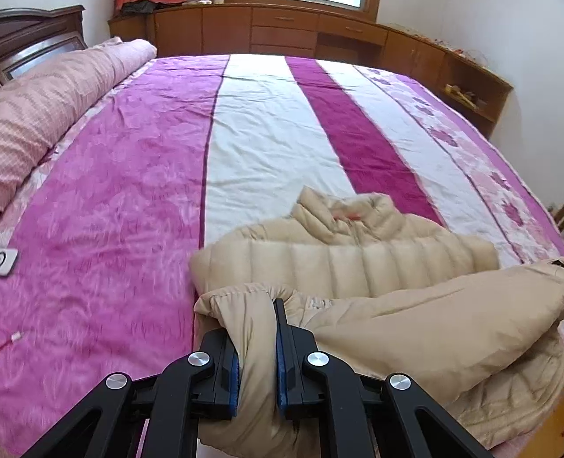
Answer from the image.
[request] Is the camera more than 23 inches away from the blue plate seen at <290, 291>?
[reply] I can't find the blue plate in this picture.
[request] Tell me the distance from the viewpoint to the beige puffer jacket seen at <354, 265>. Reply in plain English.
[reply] Maybe 12.8 inches.
